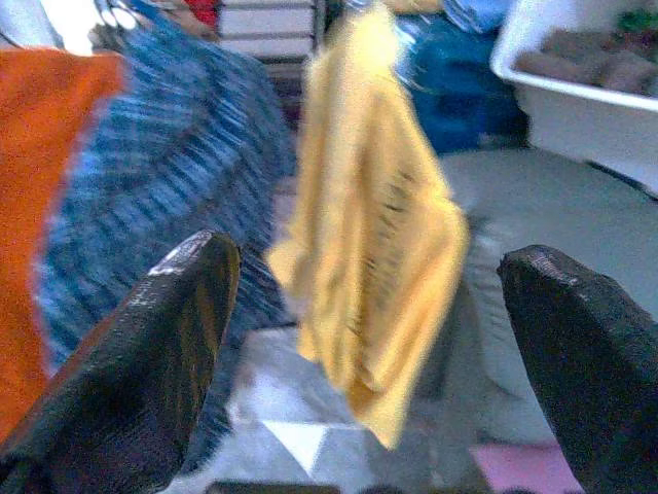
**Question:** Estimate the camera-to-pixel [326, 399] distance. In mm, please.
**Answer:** 992 mm

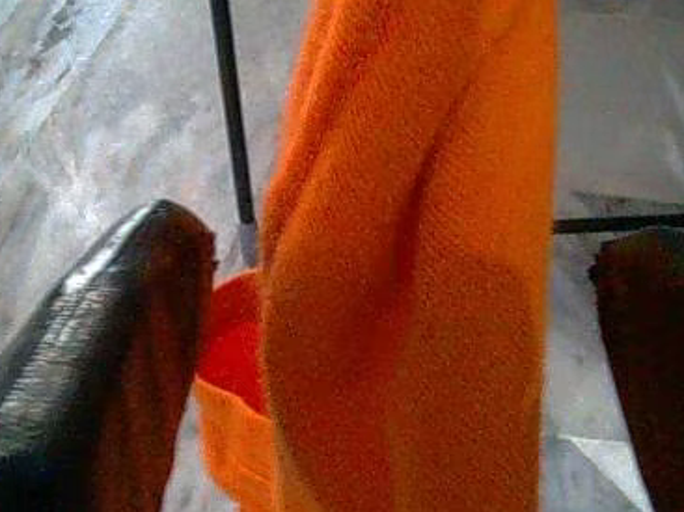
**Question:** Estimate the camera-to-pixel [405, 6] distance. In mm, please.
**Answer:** 69 mm

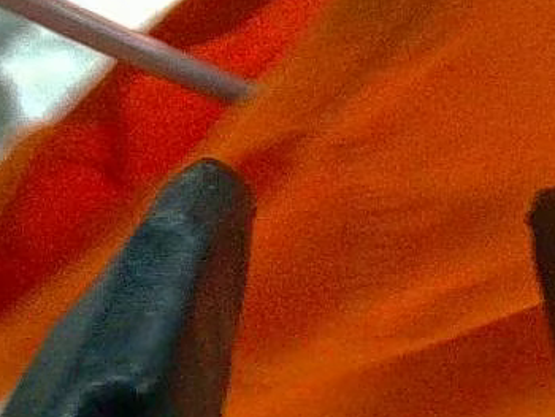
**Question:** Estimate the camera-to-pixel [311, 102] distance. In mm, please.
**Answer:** 110 mm

